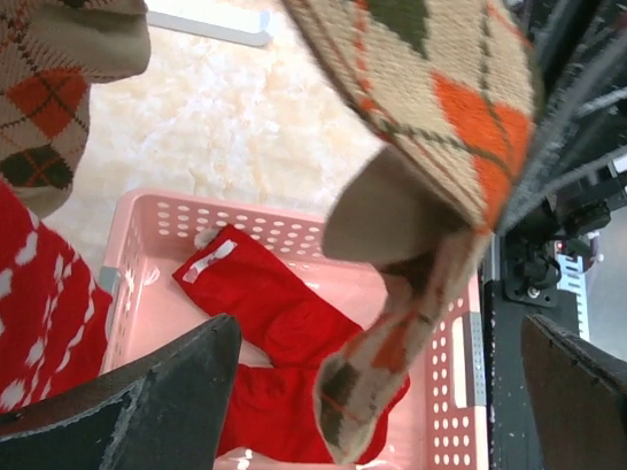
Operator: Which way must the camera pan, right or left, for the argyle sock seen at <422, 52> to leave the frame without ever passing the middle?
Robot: left
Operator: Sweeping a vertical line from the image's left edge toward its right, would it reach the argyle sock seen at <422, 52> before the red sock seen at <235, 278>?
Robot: no
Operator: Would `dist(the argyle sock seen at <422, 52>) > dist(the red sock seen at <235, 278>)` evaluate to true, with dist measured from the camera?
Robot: no
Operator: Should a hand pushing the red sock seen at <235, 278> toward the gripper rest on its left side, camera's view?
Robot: yes
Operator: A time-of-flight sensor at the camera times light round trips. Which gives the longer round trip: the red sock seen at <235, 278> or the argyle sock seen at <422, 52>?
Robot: the red sock
